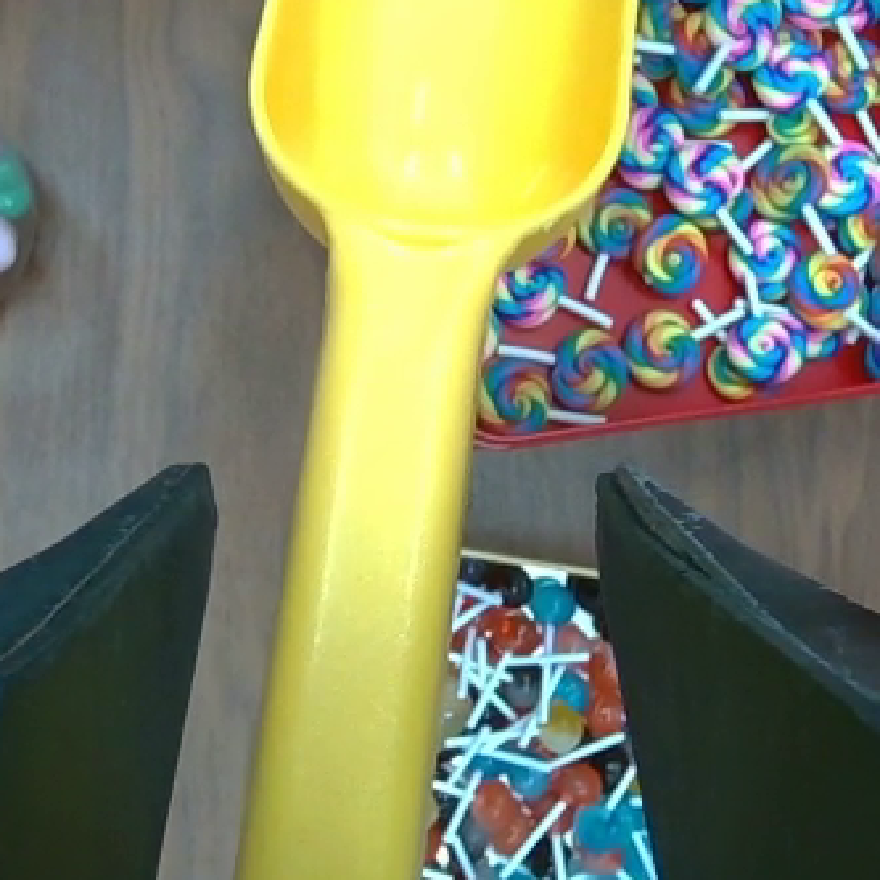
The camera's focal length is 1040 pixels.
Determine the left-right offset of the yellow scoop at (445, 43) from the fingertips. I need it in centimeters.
Right: 0.7 centimetres.

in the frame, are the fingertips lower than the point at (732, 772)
No.

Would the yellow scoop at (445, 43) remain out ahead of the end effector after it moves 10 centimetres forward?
No.

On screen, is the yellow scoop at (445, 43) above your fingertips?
Yes.

